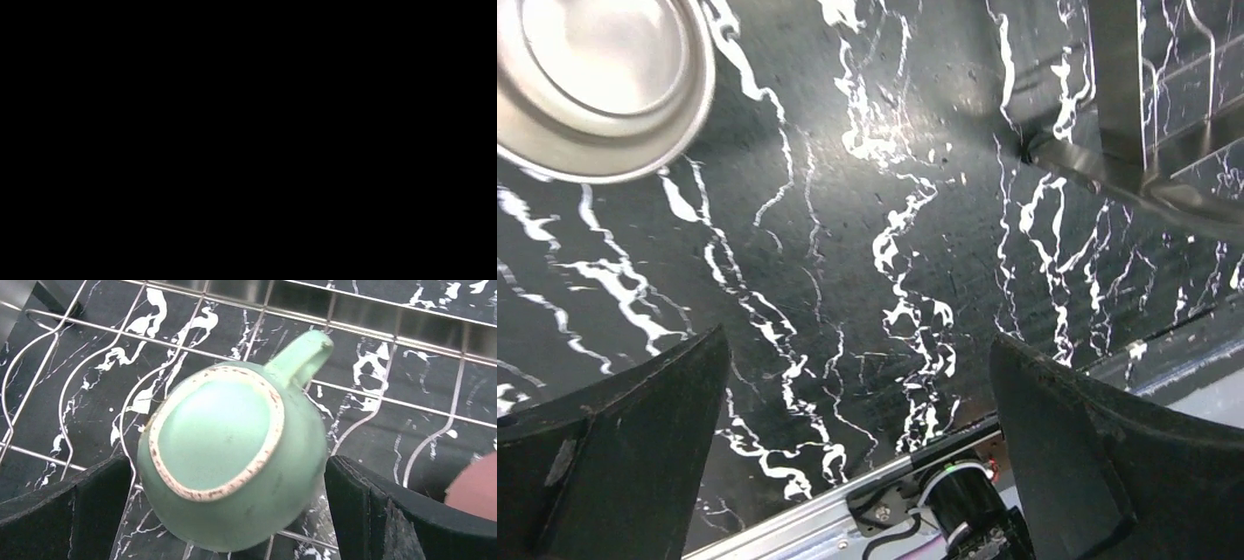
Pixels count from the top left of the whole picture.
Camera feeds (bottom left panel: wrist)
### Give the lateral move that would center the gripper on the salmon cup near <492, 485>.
right by 11.2 centimetres

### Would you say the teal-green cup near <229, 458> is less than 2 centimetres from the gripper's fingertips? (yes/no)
no

